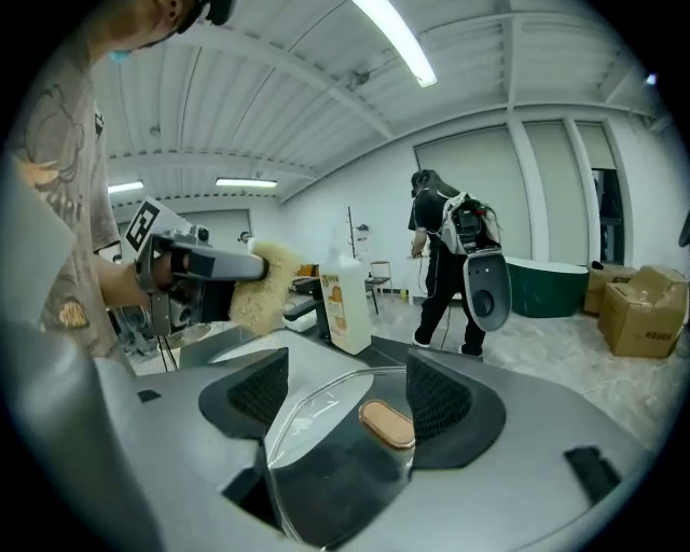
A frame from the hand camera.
> what is distance of the spot at 288,230 to the camera
(Unit: meters) Answer in JSON.
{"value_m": 4.8}
> Could you tell me how far apart the spot at 295,185 and the spot at 368,174 really are in meters? Answer in JSON.
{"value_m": 2.2}
> hey which is further back, the spot at 329,402 or the spot at 260,156
Answer in JSON.
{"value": "spot at 260,156"}
